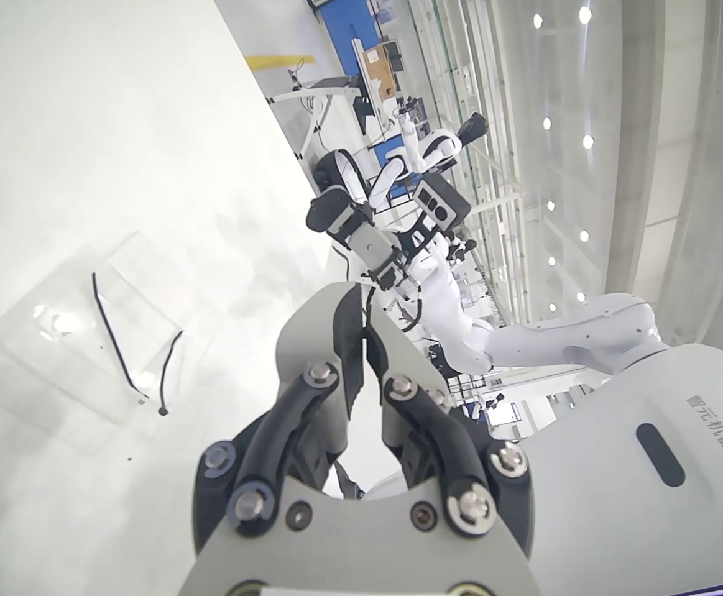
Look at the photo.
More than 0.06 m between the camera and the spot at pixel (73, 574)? yes
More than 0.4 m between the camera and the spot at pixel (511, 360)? yes
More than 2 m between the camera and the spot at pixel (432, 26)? yes
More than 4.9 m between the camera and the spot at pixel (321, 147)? no
